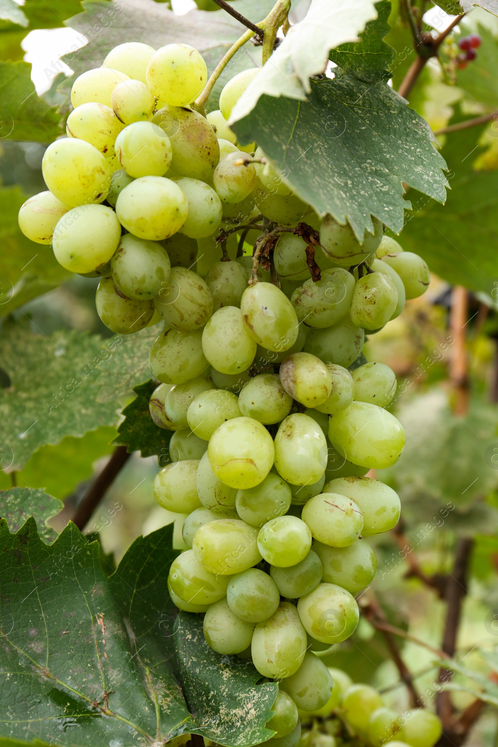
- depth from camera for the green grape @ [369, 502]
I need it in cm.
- Approximately 24 centimetres.
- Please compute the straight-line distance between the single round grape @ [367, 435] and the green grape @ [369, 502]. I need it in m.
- 0.02 metres or so.
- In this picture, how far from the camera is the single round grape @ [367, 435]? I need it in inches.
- Depth: 10 inches.
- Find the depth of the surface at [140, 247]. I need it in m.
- The surface at [140, 247] sits about 0.23 metres away.
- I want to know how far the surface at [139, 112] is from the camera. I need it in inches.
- 9 inches or so.
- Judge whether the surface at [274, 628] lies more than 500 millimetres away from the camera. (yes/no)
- no
